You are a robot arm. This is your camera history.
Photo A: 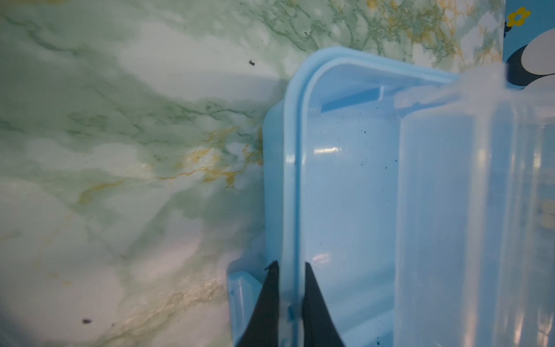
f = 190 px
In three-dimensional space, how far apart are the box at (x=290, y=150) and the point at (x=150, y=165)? Approx. 7.9 cm.
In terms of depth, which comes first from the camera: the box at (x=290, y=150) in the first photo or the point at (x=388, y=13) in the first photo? The box at (x=290, y=150) in the first photo.
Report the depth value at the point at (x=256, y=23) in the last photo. Approx. 12.4 cm.
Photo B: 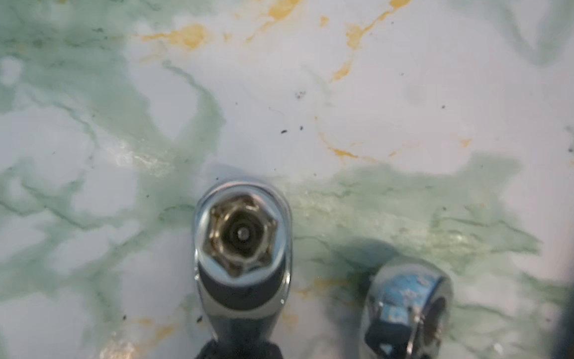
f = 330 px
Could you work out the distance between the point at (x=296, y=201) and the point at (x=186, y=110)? Approx. 4.5 cm.
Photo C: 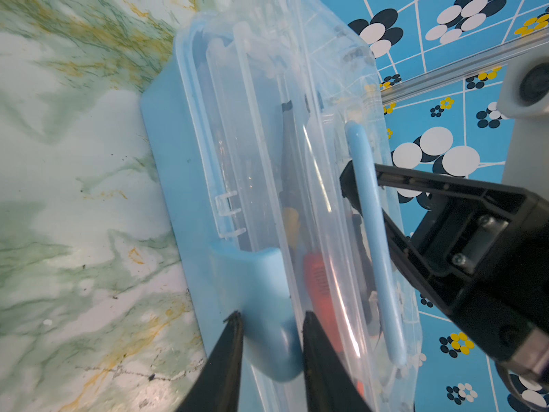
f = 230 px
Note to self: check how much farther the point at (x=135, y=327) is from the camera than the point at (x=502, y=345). Approx. 5.5 cm.
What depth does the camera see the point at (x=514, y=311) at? Approx. 9.7 cm.
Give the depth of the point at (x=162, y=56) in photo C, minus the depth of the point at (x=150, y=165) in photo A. 7.2 cm.
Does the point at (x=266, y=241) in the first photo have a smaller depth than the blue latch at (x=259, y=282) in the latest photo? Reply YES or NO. NO.
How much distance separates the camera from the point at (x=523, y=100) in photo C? Approx. 12.7 cm.
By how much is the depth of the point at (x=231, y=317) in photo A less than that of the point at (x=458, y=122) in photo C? 48.8 cm.
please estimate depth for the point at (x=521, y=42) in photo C Approx. 51.6 cm.
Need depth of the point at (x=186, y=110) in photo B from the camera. Approx. 10.4 cm.
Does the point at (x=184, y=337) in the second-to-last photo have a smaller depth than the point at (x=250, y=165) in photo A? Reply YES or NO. YES.
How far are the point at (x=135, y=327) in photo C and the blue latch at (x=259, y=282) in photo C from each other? Approx. 11.6 cm.
